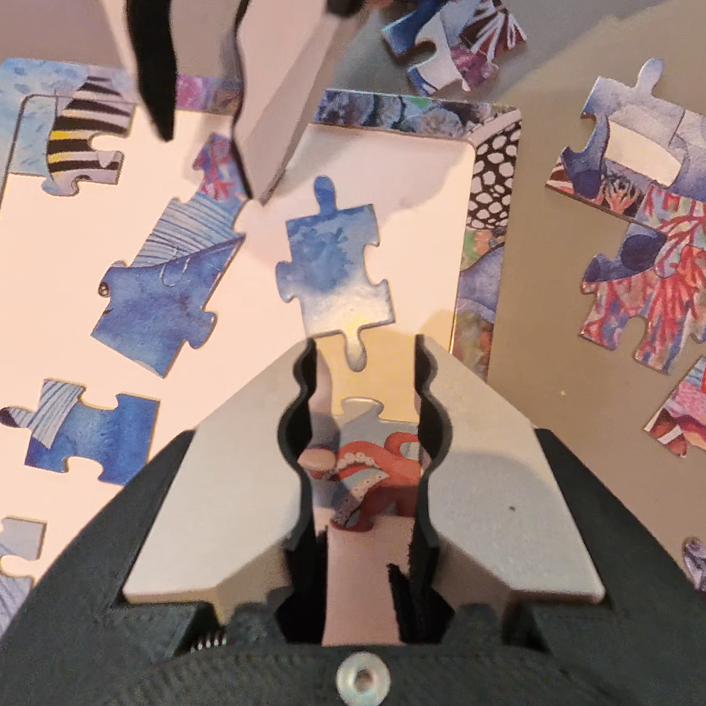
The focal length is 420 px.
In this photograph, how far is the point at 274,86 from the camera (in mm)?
117

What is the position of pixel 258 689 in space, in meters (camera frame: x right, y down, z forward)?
(-0.011, 0.038, 0.046)

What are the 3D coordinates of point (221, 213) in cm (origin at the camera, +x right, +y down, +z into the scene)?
(-5.1, -5.4, 17.4)

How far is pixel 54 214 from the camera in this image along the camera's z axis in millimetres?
181

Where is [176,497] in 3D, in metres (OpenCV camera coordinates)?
(-0.032, 0.027, 0.076)

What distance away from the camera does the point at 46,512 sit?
0.527 ft

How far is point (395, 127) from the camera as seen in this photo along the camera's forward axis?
6.81 inches

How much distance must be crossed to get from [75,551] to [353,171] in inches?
6.01

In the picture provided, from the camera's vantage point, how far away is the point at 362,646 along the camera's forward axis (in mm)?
50

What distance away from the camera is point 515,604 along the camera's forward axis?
0.190ft

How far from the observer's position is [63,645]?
0.054m

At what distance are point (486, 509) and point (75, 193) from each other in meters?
0.196

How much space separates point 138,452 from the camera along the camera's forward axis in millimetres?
161

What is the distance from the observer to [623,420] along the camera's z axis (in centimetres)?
14.6
